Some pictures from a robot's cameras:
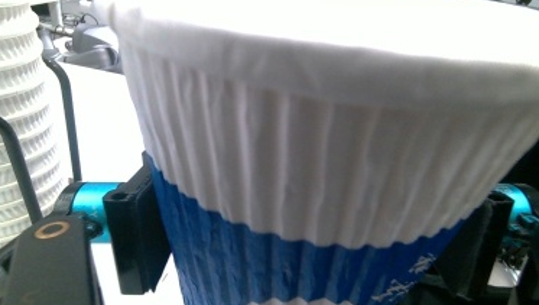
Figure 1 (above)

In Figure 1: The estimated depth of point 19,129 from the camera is 17.5 cm.
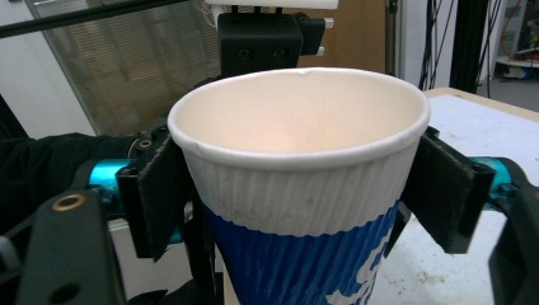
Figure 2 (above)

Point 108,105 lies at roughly 211.8 cm from the camera.
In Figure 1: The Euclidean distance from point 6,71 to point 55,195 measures 9.5 cm.
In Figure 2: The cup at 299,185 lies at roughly 5.8 cm from the camera.
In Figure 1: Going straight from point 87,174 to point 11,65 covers 16.9 cm.
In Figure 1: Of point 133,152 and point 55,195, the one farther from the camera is point 133,152.
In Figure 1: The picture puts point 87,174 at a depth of 30.7 cm.
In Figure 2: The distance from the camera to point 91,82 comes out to 202.9 cm.
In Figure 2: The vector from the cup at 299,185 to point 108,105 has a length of 243.5 cm.
